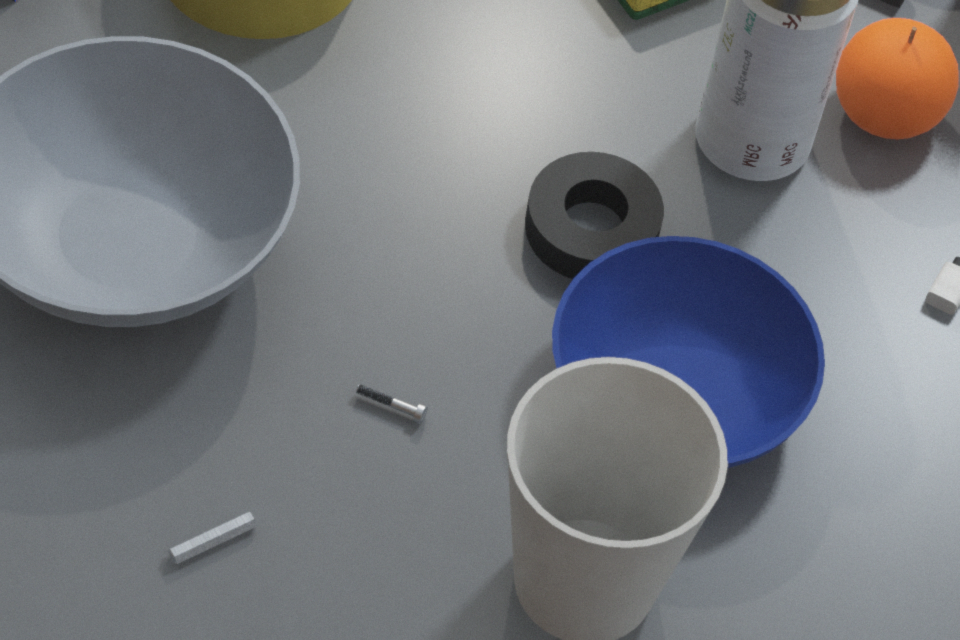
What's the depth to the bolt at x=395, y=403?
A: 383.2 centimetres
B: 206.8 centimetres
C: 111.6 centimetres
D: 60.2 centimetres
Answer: C: 111.6 centimetres
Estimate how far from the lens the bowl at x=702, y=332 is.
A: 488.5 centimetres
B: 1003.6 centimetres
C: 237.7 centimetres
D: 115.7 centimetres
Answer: D: 115.7 centimetres
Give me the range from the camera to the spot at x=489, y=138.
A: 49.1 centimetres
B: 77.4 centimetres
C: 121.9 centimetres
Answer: C: 121.9 centimetres
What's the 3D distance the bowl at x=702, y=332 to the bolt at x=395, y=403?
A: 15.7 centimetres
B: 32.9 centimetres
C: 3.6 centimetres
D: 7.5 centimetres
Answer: A: 15.7 centimetres
